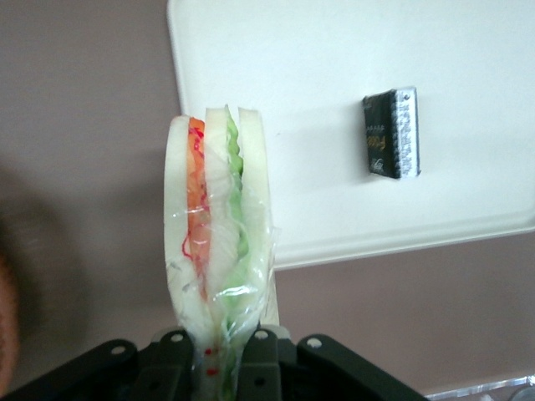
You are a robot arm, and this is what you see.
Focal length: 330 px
So how long's the packet at [391, 134] (centimeters)? Format: JSON
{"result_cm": 7.3}
How far into the scene is the packet at [391, 134], counting from the camera (centimeters)? Format: JSON
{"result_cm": 27.0}
What's the range from the camera to the tray at [334, 210] (centimeters)? Format: JSON
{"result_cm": 32.9}
